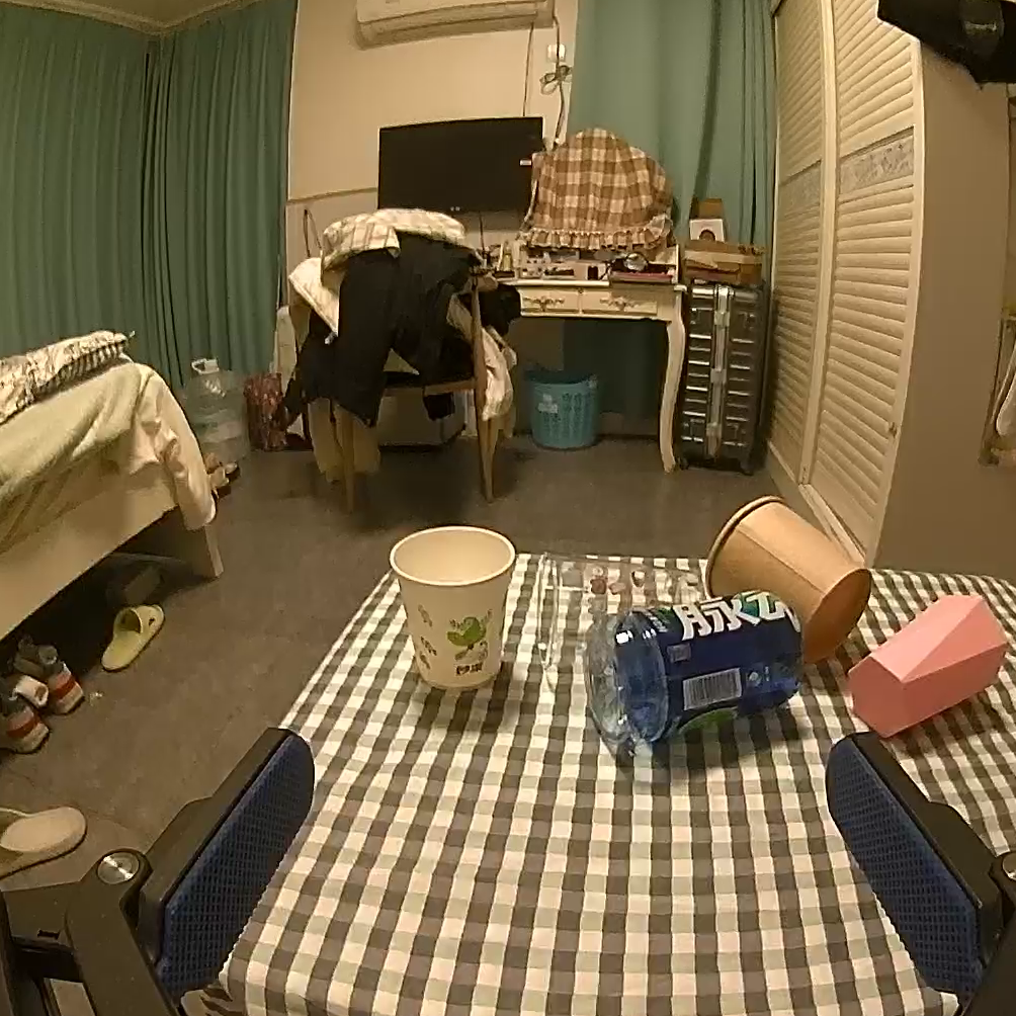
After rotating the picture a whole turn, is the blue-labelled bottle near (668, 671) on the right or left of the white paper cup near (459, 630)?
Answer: right
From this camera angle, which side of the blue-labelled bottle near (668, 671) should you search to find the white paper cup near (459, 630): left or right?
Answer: left
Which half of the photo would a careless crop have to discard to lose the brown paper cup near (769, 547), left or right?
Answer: right
